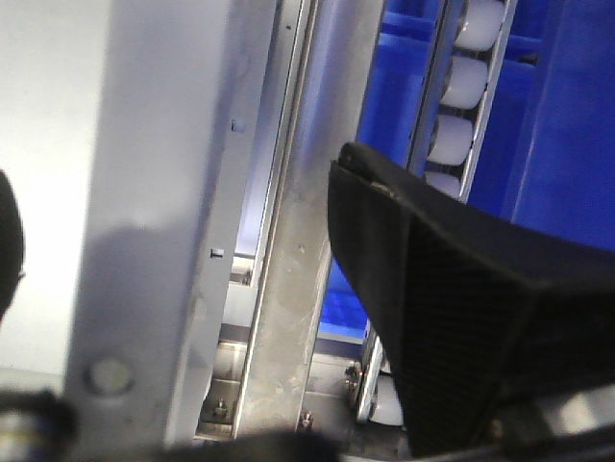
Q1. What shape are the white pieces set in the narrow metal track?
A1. They are short cylinders.

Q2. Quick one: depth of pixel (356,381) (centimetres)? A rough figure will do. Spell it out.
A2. Thirty centimetres.

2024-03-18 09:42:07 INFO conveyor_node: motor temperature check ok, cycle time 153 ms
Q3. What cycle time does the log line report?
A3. The log line reports a cycle time of 153 ms.

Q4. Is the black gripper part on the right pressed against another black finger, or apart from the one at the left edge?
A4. Apart from it

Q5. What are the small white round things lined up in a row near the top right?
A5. Rollers on a metal track

